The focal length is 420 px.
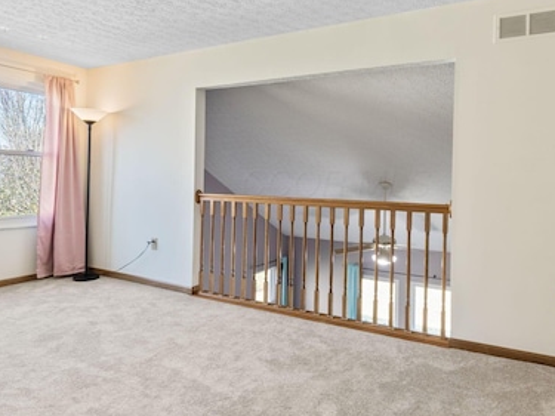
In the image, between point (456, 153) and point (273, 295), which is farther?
point (273, 295)

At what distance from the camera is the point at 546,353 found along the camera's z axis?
224 cm

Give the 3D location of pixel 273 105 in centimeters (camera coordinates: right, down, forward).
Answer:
(-2, -111, 456)

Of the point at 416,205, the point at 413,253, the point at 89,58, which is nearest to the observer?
the point at 416,205

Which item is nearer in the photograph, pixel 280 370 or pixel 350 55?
pixel 280 370

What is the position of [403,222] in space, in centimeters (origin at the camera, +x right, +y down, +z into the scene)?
(176, 20, 566)

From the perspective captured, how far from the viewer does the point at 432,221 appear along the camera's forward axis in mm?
5054

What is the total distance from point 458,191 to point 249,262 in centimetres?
504

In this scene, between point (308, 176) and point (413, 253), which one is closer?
point (308, 176)

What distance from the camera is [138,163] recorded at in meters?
4.27

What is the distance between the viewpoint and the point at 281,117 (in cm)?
468

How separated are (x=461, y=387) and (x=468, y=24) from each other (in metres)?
2.06

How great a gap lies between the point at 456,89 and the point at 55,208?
3.80 metres

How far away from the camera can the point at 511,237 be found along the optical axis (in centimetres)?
233

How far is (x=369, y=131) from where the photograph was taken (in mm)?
4273

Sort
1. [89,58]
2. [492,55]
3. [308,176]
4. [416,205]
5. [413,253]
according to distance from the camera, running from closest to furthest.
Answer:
[492,55] < [416,205] < [89,58] < [308,176] < [413,253]

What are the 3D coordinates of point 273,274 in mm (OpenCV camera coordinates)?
(-25, 1190, 7872)

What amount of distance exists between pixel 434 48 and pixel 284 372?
212 cm

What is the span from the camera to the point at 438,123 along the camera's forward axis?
374 centimetres

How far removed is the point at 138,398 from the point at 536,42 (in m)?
2.78

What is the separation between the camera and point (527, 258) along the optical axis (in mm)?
2278

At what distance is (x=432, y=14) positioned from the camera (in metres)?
2.52

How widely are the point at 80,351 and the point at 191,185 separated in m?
1.62
